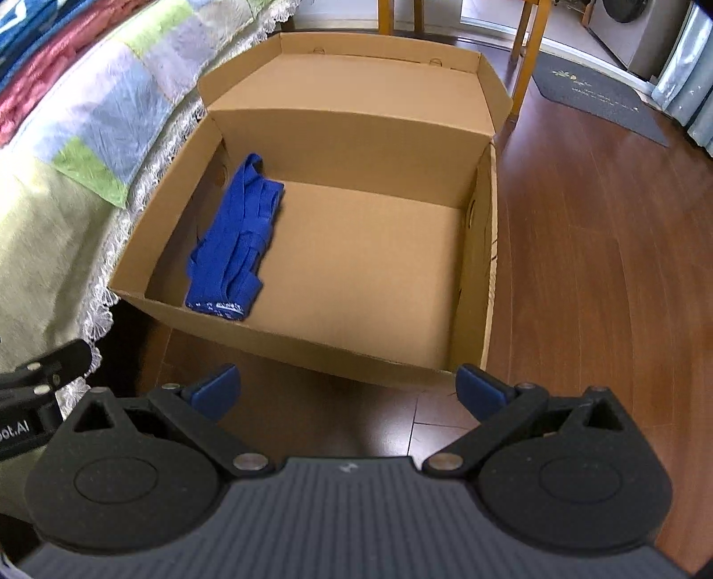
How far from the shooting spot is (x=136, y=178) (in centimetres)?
33.7

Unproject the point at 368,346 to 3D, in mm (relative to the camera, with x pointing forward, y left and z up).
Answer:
(274, -8, -44)

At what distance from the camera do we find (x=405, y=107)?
0.27m

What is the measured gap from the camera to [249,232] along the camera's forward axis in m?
0.29

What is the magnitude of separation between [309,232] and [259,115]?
0.433ft

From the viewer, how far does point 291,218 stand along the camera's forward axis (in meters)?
0.33

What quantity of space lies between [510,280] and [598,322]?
170mm

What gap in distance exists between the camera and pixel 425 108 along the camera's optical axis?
0.886 ft

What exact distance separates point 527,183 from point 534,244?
13.7cm

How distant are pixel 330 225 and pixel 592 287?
17.09 inches

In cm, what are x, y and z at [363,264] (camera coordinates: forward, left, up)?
(30.4, -0.5, 2.7)

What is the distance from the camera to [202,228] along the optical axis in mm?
314

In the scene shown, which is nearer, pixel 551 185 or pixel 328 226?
pixel 328 226

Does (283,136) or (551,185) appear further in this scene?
(551,185)

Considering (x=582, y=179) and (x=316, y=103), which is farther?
(x=582, y=179)

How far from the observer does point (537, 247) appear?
47.6cm

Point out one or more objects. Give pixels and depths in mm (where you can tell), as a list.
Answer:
- blue shopping bag [234,240]: 284 mm
- cardboard box [483,249]

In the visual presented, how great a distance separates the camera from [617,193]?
20.25 inches
